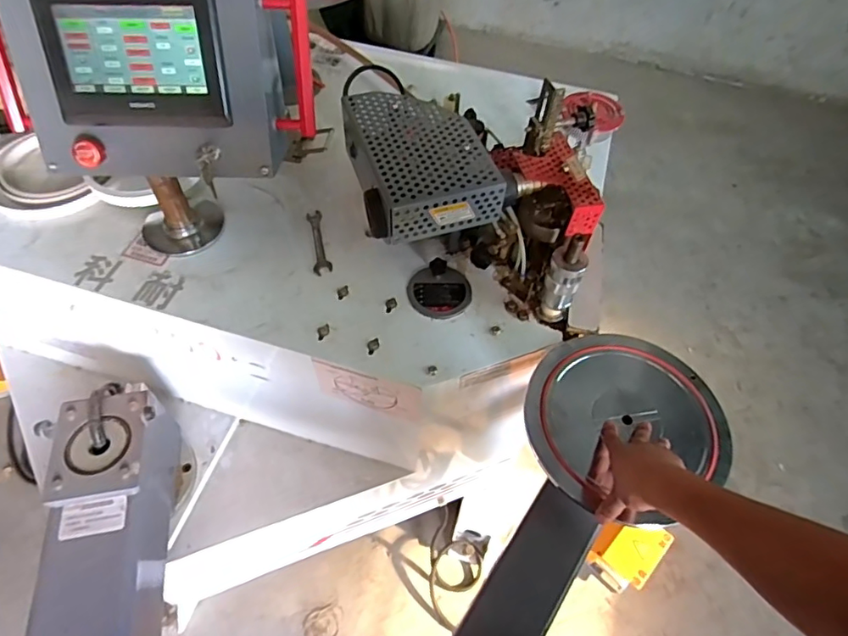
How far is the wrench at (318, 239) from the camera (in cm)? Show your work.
Opposite edges: (307, 213), (321, 275)
Real size parallel to the image plane ≈ 11.6 cm
Size in the image = √((321 - 307)² + (275 - 213)²) = 64 px
Focal length ≈ 530 px
Depth = focal length × real size / size in the image = 530 × 11.6 / 64 = 96.1 cm
